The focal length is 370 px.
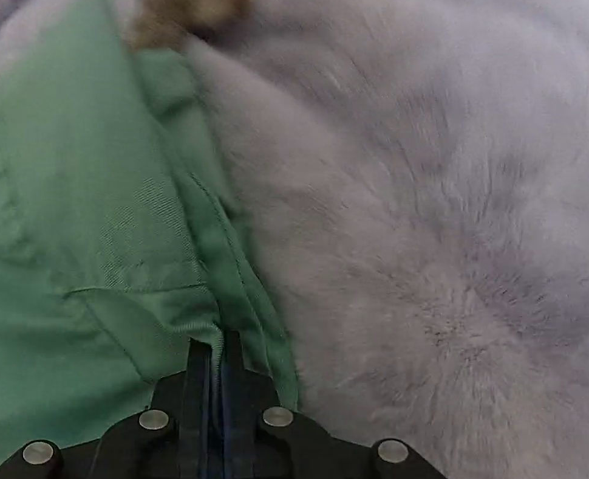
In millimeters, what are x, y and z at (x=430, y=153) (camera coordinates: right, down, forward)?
(41, -25, 105)

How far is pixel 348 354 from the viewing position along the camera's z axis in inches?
4.09

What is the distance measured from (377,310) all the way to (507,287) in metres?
0.040

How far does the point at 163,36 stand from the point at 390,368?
0.161 m

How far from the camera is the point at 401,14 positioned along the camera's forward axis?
0.377ft

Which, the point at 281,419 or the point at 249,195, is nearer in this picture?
the point at 281,419

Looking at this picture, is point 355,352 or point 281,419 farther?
point 355,352

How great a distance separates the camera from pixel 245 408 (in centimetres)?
8.0

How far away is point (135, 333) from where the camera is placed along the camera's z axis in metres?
0.109

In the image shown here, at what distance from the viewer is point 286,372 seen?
0.106 meters

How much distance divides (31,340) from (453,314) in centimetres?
14.2

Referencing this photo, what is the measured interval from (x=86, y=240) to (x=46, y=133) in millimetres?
54

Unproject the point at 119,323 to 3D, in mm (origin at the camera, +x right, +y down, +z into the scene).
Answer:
(-56, 28, 110)

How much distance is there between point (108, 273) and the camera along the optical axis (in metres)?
0.110

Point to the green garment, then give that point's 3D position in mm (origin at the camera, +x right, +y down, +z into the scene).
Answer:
[51,226], at (-88, -5, 116)

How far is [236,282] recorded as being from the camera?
0.111 metres

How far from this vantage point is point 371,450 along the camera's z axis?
0.229 ft
